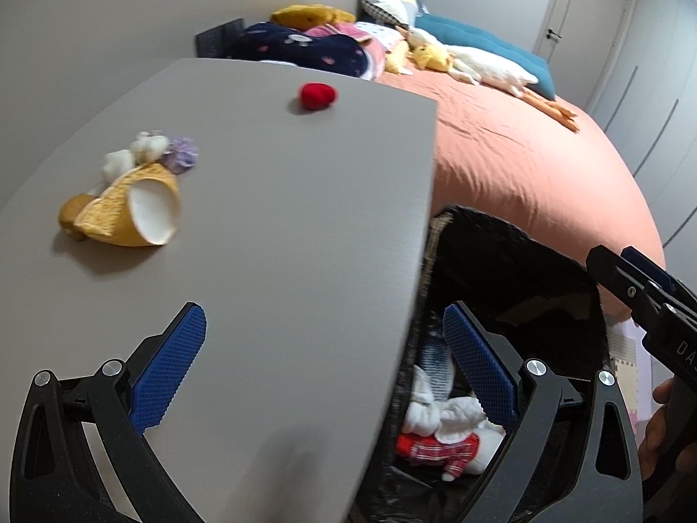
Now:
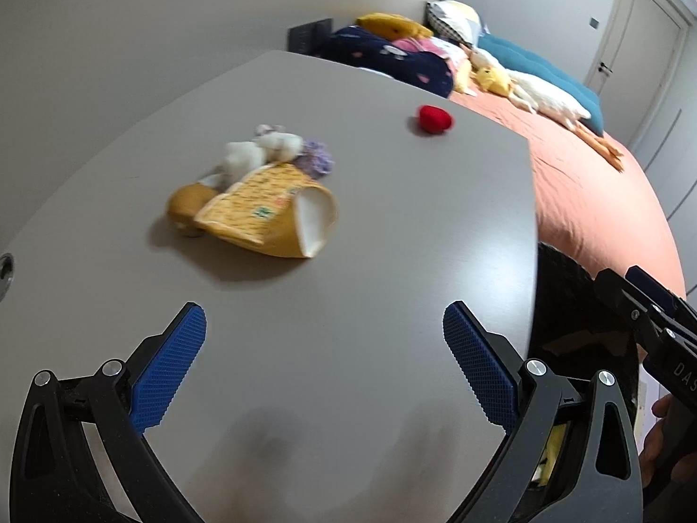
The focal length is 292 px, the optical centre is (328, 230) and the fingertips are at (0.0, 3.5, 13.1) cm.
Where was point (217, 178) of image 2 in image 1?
[101, 187]
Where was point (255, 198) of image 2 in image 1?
[120, 198]
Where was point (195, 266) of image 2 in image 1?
[80, 265]
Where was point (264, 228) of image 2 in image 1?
[116, 222]
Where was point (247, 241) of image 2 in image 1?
[104, 236]
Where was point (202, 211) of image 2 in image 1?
[79, 216]
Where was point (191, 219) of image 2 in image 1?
[72, 224]
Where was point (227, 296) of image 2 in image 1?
[99, 287]
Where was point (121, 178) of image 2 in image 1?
[39, 199]
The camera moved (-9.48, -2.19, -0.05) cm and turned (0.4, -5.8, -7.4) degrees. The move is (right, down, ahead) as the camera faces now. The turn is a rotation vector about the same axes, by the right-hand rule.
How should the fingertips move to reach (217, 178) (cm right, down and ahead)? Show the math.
Same point in image 1: (101, 187)
Lens distortion: too large to triangulate
Depth by eye: about 24.2 cm
Right of the camera: about -9.8 cm
Down from the camera: about -4.6 cm
From the fingertips = (right, down, depth) - fingertips = (-9.8, -4.6, 24.2) - (0.0, 3.5, 13.1) = (-9.8, -8.1, 11.1) cm
Between the fingers? no
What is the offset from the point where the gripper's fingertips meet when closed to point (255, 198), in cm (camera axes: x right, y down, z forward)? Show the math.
Same point in image 1: (120, 198)
Lens distortion: too large to triangulate
Depth by eye: about 21.9 cm
Right of the camera: about -5.6 cm
Down from the camera: about -2.5 cm
From the fingertips = (right, down, depth) - fingertips = (-5.6, -2.5, 21.9) - (0.0, 3.5, 13.1) = (-5.6, -6.0, 8.8) cm
Between the fingers? no
